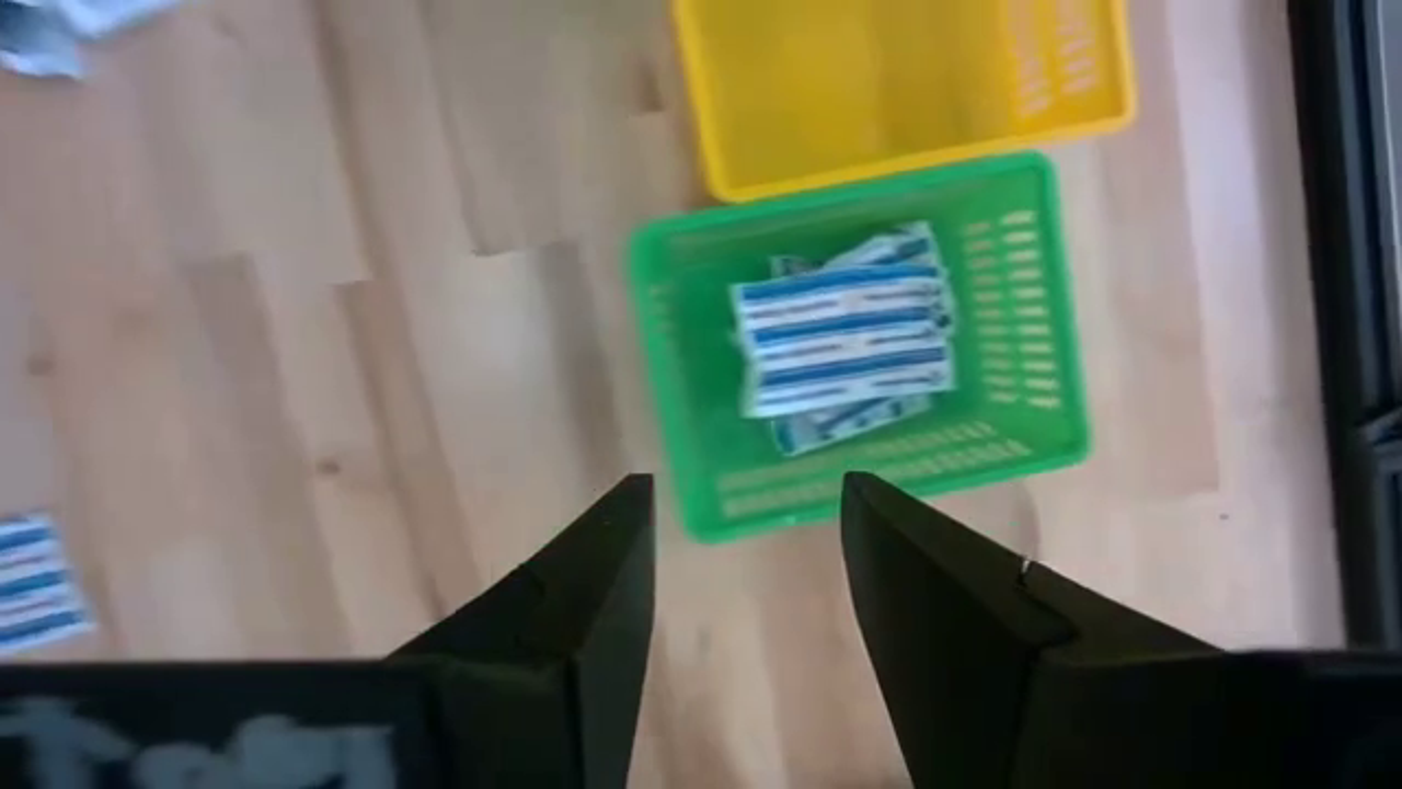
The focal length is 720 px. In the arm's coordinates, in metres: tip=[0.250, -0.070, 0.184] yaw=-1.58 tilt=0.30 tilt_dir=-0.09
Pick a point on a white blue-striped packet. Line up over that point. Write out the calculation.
White blue-striped packet: pixel (47, 616)
Going straight down, the gripper lands at: (711, 410)
Error right in the picture ≈ -0.279 m
Error up in the picture ≈ -0.088 m
Picture right, in the arm's axes = (cos(yaw), sin(yaw)) = (cos(-1.58), sin(-1.58)) = (-0.009, -1.000)
Picture up, in the arm's axes = (-sin(yaw), cos(yaw)) = (1.000, -0.009)
Move = error right * picture right + error up * picture up = -0.279 * (-0.009, -1.000) + (-0.088) * (1.000, -0.009) = (-0.085, 0.280) m
New position = tip + move = (0.250, -0.070) + (-0.085, 0.280) = (0.165, 0.210) m
Distance to move = sqrt((-0.085)^2 + 0.280^2) = 0.293 m
Already lined up (within 0.02 m)? 0.293 >= 0.02, so no
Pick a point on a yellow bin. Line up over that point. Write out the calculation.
Yellow bin: pixel (848, 88)
Going straight down, the gripper lands at: (711, 410)
Error right in the picture ≈ 0.056 m
Error up in the picture ≈ 0.135 m
Picture right, in the arm's axes = (cos(yaw), sin(yaw)) = (cos(-1.58), sin(-1.58)) = (-0.009, -1.000)
Picture up, in the arm's axes = (-sin(yaw), cos(yaw)) = (1.000, -0.009)
Move = error right * picture right + error up * picture up = 0.056 * (-0.009, -1.000) + 0.135 * (1.000, -0.009) = (0.134, -0.057) m
New position = tip + move = (0.250, -0.070) + (0.134, -0.057) = (0.384, -0.127) m
Distance to move = sqrt(0.134^2 + (-0.057)^2) = 0.146 m
Already lined up (within 0.02 m)? 0.146 >= 0.02, so no
